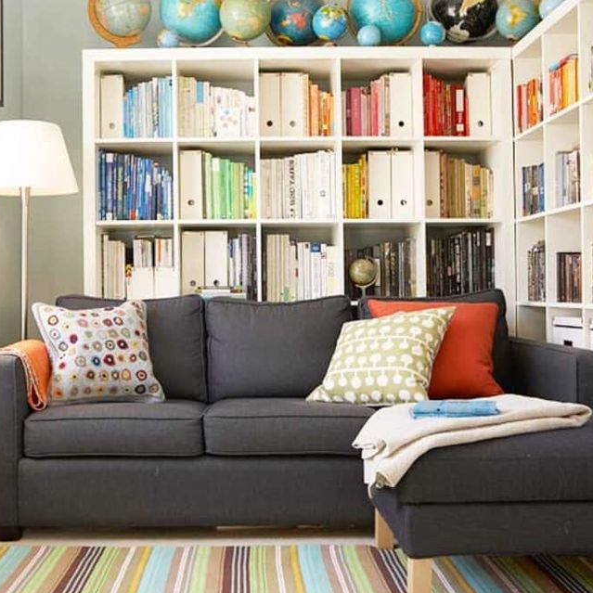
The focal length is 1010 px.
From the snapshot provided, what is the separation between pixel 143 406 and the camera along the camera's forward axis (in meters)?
3.41

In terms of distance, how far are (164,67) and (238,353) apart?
1.40m

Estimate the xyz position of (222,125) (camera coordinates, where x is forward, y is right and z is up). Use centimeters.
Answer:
(449, -33, 76)

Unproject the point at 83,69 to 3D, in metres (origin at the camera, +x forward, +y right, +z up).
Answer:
(4.45, -0.94, 1.00)

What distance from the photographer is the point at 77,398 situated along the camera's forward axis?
356 cm

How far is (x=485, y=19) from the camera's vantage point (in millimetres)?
4469

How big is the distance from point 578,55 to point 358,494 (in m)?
1.80

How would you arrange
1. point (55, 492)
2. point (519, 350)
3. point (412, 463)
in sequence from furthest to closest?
point (519, 350) → point (55, 492) → point (412, 463)

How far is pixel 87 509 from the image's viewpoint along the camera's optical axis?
10.9ft

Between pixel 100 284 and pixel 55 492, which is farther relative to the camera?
pixel 100 284

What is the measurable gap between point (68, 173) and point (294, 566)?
197 cm

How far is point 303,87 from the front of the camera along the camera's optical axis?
4522 millimetres

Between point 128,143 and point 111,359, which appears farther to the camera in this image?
point 128,143

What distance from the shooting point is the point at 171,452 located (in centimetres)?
331

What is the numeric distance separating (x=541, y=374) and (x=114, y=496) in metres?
1.56

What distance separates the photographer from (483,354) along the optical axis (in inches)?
147

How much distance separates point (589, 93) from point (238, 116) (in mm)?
1589

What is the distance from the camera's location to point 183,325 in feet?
13.0

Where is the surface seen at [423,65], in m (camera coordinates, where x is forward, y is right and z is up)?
(4.51, 0.57, 1.04)

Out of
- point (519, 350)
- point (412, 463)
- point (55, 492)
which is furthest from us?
point (519, 350)

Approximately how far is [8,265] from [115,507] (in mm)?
1594

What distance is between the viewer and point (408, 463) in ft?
8.28

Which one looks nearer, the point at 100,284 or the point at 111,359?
the point at 111,359
